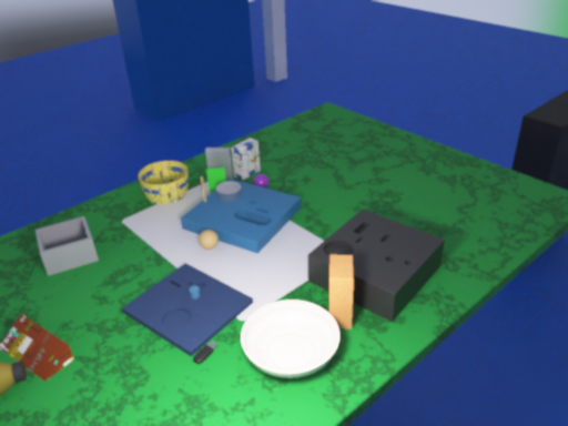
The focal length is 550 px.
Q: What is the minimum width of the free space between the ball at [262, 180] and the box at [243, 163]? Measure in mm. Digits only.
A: 44
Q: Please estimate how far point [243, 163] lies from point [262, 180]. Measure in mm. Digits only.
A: 76
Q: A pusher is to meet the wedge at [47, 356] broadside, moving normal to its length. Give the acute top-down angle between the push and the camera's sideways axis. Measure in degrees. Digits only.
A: 54
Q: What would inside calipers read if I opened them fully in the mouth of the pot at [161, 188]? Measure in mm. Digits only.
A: 109
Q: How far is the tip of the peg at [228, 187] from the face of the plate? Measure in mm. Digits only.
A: 19
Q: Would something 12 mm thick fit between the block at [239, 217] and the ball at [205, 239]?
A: no
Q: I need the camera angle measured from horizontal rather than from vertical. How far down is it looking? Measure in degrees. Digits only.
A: 34
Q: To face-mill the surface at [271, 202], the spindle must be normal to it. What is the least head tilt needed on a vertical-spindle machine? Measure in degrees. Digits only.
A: 0
